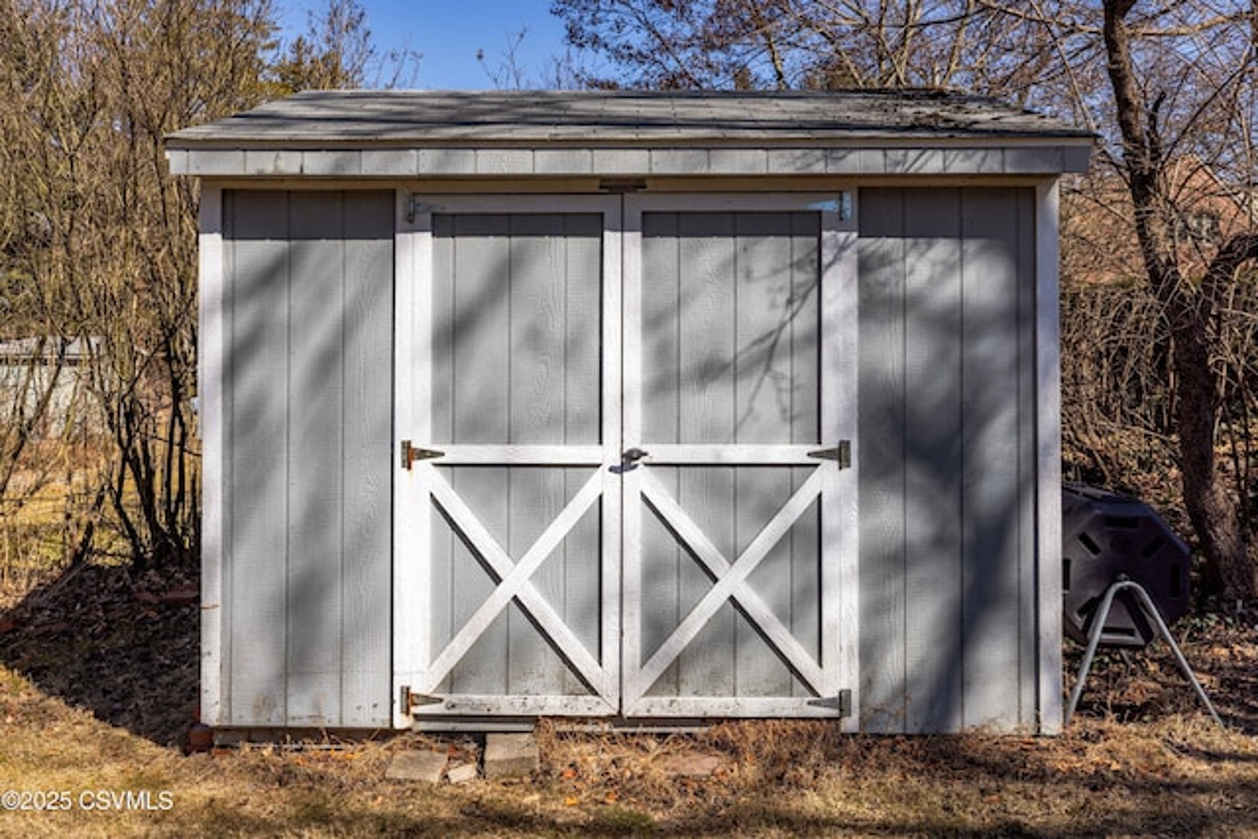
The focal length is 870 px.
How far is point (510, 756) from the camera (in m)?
3.525
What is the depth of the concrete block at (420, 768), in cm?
350.1
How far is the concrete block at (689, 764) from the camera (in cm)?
349.2
